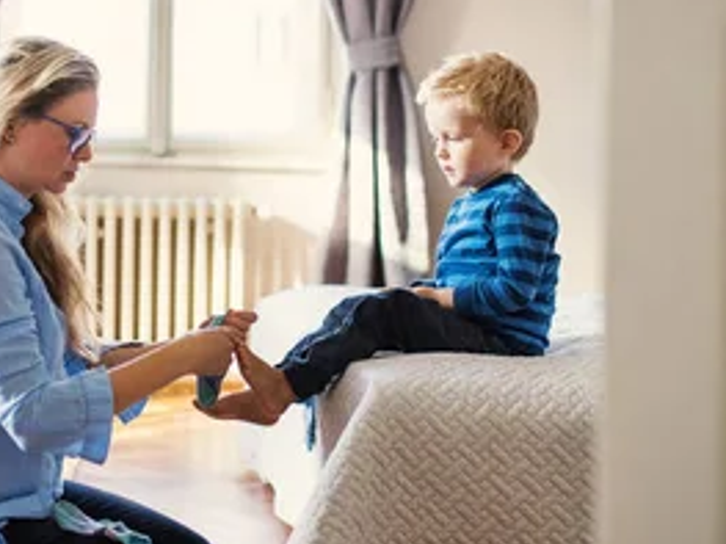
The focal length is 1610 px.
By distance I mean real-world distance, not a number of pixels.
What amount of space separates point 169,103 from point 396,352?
2850mm

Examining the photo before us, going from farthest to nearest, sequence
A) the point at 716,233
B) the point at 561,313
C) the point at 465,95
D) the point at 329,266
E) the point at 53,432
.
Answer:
1. the point at 329,266
2. the point at 561,313
3. the point at 465,95
4. the point at 53,432
5. the point at 716,233

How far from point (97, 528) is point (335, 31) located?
10.4 feet

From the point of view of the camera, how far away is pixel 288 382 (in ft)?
7.85

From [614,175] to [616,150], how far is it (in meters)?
0.01

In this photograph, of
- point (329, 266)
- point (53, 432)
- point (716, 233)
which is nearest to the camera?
point (716, 233)

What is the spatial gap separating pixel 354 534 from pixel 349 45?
3.19 m

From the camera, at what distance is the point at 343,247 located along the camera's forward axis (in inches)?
199

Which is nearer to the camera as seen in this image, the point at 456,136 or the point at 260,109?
the point at 456,136

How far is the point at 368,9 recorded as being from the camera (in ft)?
16.5

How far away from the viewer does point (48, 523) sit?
220 centimetres

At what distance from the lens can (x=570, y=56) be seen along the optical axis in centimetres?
505

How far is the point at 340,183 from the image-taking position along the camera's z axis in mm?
5046

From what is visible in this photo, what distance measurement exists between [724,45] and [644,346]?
174 mm

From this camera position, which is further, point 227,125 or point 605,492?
point 227,125

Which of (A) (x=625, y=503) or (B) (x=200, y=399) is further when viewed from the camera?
(B) (x=200, y=399)

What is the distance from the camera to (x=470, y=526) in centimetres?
214

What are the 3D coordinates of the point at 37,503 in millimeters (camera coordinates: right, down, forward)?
(-447, 319, 2199)

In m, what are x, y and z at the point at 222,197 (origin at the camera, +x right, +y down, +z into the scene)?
(-0.45, -0.24, 5.14)

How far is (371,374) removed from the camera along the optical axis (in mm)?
2230

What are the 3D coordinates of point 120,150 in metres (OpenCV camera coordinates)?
(-0.79, -0.39, 5.17)

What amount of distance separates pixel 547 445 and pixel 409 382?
0.20 meters

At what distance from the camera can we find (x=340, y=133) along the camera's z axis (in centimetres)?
507
